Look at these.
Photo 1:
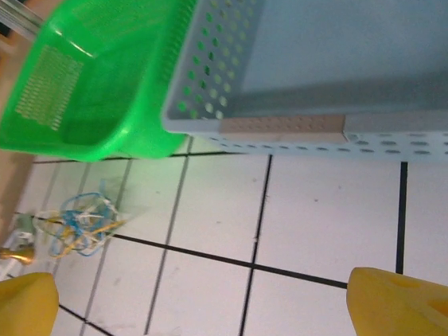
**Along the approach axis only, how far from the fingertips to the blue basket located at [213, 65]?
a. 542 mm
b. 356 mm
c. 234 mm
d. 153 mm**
c

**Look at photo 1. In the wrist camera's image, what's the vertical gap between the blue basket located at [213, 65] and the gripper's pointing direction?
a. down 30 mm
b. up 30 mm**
b

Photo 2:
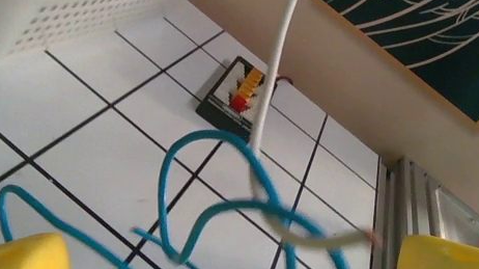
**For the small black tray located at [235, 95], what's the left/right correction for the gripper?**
right 7 mm

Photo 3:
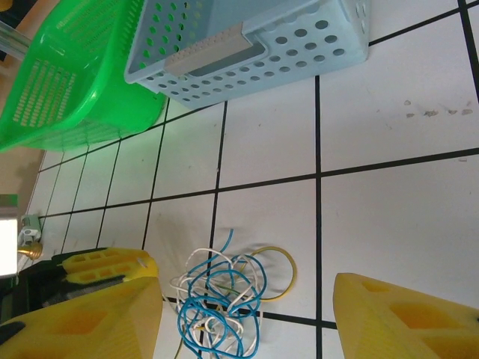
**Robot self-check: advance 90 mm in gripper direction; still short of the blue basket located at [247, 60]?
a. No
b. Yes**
b

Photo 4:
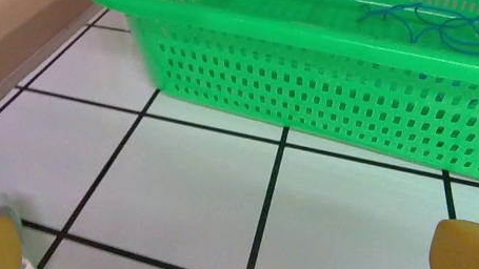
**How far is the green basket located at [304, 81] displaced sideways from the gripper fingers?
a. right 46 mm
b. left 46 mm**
a

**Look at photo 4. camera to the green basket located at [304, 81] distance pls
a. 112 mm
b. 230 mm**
b

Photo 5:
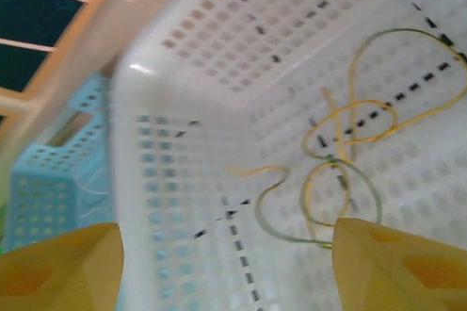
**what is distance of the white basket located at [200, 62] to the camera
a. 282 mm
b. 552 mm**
a

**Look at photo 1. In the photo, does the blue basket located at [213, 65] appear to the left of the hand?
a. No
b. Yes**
a

